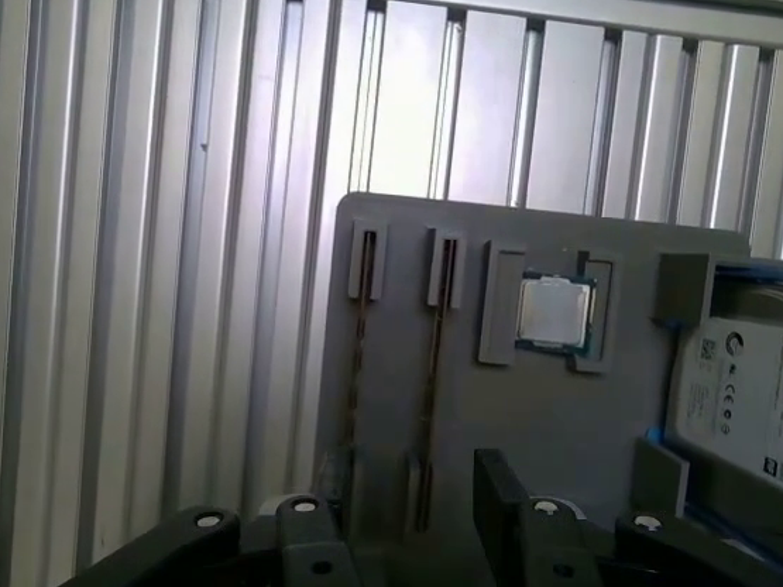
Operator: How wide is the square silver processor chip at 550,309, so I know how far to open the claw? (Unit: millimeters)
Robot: 32 millimeters
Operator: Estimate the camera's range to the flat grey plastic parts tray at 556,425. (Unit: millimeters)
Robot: 274 millimeters
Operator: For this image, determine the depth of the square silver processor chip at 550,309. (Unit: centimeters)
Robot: 26.3 centimeters
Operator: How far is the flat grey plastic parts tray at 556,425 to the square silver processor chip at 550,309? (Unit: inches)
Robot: 2.3 inches
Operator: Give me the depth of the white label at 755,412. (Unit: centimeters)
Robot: 21.6 centimeters
